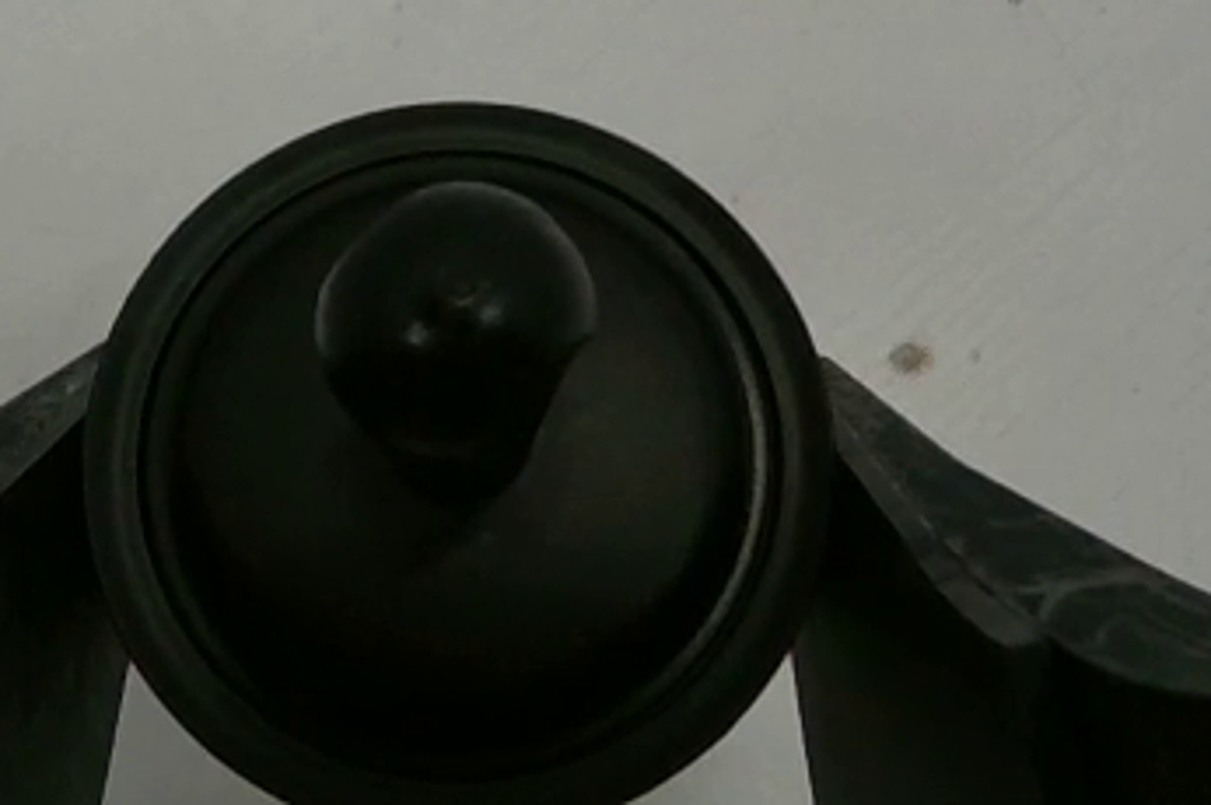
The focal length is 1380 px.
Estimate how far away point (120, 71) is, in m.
0.244
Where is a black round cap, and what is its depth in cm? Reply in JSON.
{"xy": [460, 428], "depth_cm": 8.7}
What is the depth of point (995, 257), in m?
0.233
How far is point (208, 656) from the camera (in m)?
0.106
